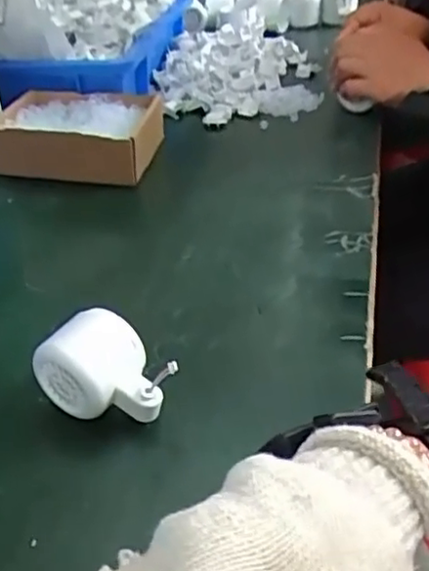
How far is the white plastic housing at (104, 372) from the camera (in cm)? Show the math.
Opposite edges: (53, 332), (157, 417)
Physical span ~ 8.6 cm
Apparent span = sqrt((157 - 53)**2 + (417 - 332)**2) = 134 px
Focal length ~ 650 px
Depth = focal length * physical span / apparent span = 650 * 8.6 / 134 = 41.7 cm
